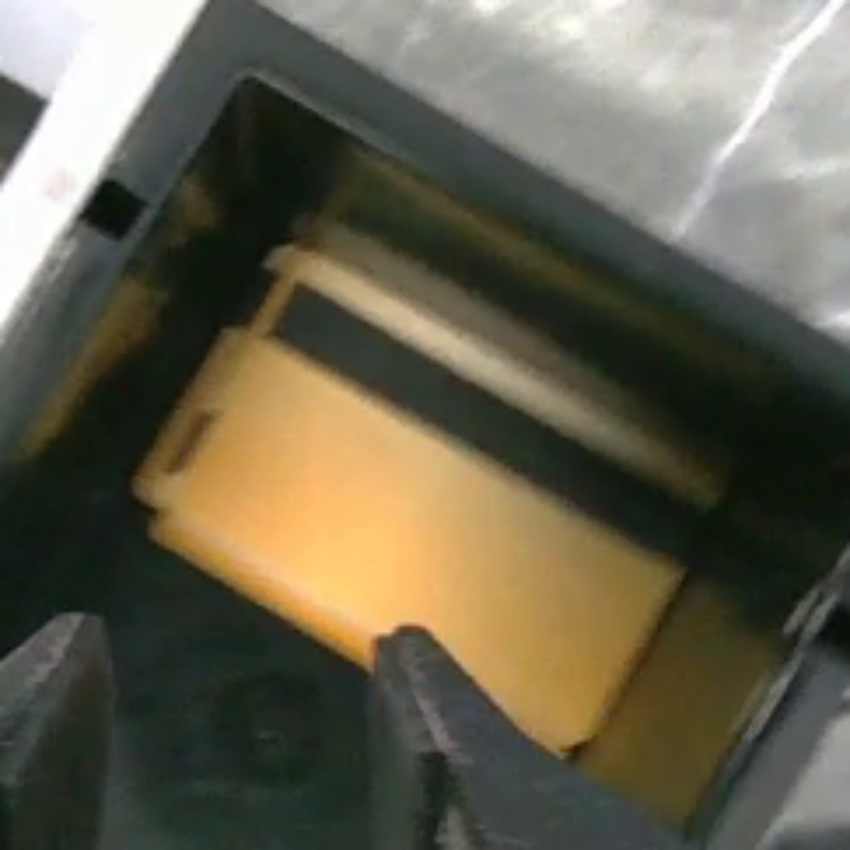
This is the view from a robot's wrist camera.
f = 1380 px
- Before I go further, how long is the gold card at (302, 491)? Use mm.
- About 93 mm.
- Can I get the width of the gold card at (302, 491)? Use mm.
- Approximately 42 mm.
